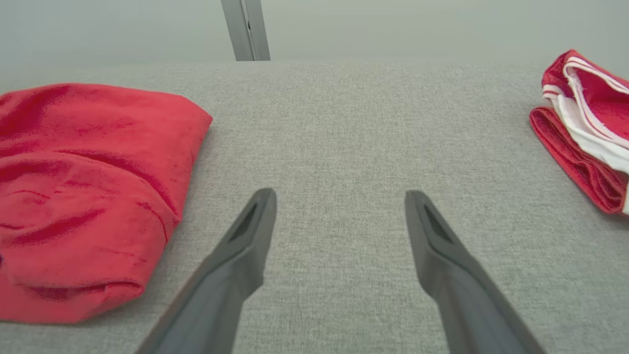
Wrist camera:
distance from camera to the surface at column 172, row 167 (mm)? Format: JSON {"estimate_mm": 207}
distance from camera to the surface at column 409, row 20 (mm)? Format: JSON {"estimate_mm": 630}
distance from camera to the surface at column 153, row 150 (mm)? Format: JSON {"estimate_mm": 206}
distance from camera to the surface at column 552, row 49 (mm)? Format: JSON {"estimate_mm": 639}
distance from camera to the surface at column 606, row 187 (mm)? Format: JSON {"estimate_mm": 190}
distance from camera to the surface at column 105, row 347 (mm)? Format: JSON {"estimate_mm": 157}
